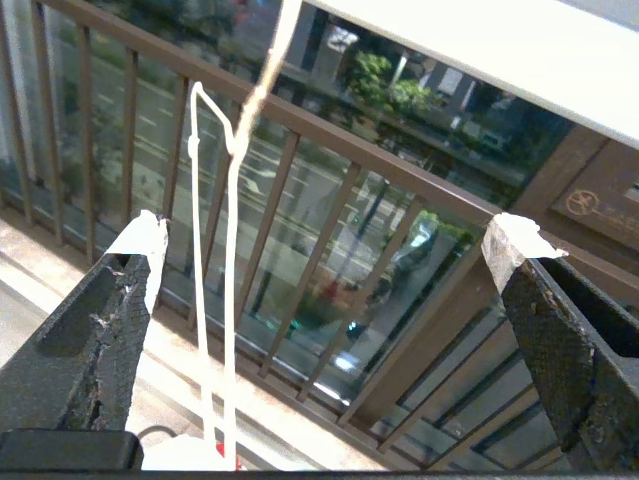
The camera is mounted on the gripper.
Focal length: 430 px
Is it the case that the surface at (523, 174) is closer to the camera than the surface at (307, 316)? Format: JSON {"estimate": true}
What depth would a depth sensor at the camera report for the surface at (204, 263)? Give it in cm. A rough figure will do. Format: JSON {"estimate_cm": 113}
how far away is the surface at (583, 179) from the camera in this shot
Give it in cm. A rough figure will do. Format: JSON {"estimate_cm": 66}
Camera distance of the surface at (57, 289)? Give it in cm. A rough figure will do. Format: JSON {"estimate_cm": 131}
